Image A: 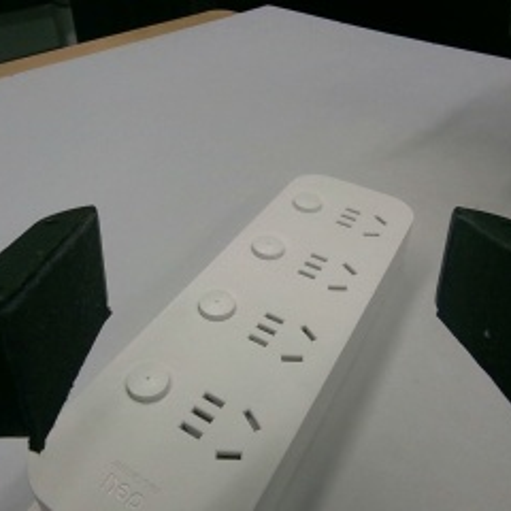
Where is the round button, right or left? left
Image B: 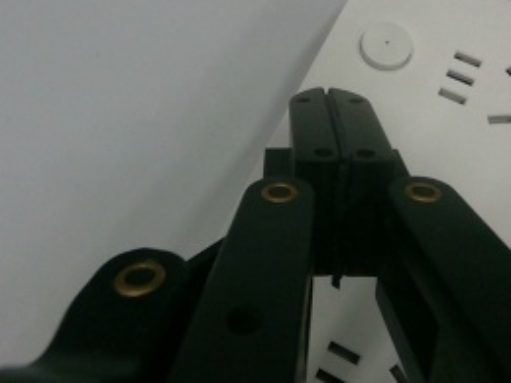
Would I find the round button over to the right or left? right
